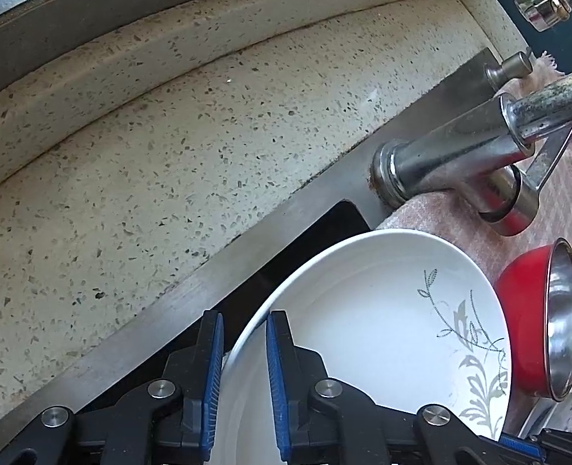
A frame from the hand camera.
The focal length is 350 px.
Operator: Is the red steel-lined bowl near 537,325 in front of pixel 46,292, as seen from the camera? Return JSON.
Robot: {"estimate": false}
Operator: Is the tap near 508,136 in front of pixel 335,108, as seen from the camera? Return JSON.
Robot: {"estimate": true}
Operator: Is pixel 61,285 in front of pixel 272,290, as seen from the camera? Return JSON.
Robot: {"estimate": true}
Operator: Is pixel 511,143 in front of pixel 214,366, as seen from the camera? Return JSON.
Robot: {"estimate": false}
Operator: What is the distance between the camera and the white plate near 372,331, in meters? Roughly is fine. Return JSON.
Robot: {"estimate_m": 0.17}
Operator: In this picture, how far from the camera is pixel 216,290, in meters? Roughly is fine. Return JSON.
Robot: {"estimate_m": 0.17}
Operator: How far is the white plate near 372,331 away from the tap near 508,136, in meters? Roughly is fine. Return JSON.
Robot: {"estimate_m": 0.12}
